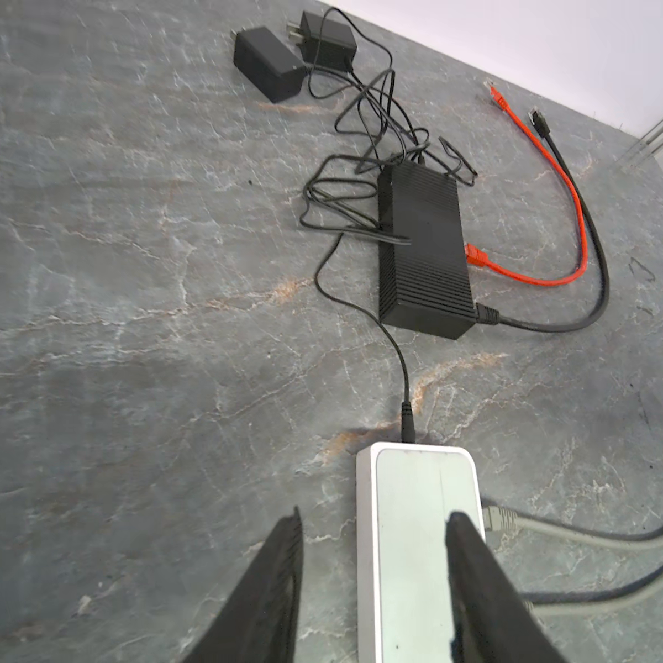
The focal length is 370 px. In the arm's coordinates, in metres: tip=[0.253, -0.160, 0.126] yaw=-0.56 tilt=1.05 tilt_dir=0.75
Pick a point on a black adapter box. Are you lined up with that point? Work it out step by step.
Black adapter box: pixel (424, 277)
Where the gripper would land if it went straight down: (266, 550)
Error right in the picture ~ 0.087 m
Error up in the picture ~ 0.159 m
Picture right, in the arm's axes = (cos(yaw), sin(yaw)) = (cos(-0.56), sin(-0.56)) = (0.847, -0.531)
Picture up, in the arm's axes = (-sin(yaw), cos(yaw)) = (0.531, 0.847)
Move = error right * picture right + error up * picture up = 0.087 * (0.847, -0.531) + 0.159 * (0.531, 0.847) = (0.158, 0.088) m
Goal = tip + move = (0.253, -0.160) + (0.158, 0.088) = (0.411, -0.072) m
Distance to move = sqrt(0.158**2 + 0.088**2) = 0.181 m
Lined up (within 0.02 m)? 0.181 >= 0.02, so no
